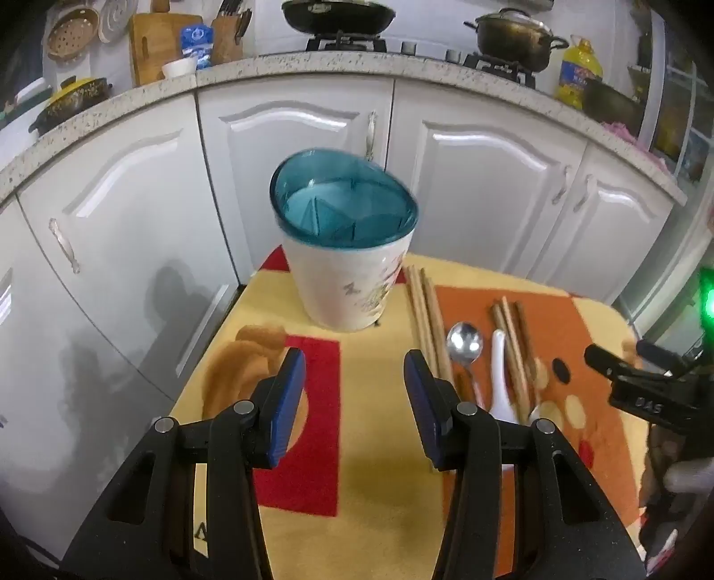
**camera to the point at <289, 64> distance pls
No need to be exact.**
around 37 centimeters

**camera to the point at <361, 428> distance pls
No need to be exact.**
around 20 centimeters

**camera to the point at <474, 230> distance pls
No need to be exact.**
around 61 centimeters

